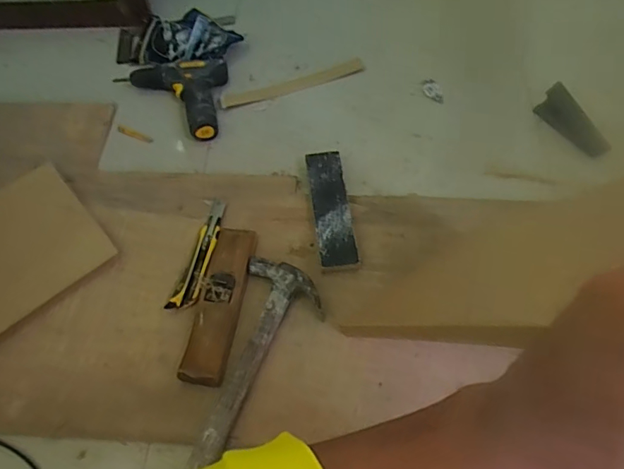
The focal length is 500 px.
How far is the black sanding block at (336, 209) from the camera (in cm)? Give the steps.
Edge pixels: (321, 152), (341, 268)
Physical size parallel to the image plane ≈ 18.7 cm
Apparent size = √((341 − 321)² + (268 − 152)²) = 118 px
Depth = focal length × physical size ÷ apparent size = 500 × 18.7 ÷ 118 = 79.2 cm
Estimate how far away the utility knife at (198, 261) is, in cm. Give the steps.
Edge pixels: (225, 203), (176, 308)
Physical size parallel to the image plane ≈ 17.8 cm
Apparent size = √((225 − 176)² + (308 − 203)²) = 116 px
Depth = focal length × physical size ÷ apparent size = 500 × 17.8 ÷ 116 = 76.7 cm
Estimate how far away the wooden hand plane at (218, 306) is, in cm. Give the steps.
Edge pixels: (237, 229), (196, 384)
Physical size parallel to the image plane ≈ 22.9 cm
Apparent size = √((237 − 196)² + (384 − 229)²) = 160 px
Depth = focal length × physical size ÷ apparent size = 500 × 22.9 ÷ 160 = 71.6 cm
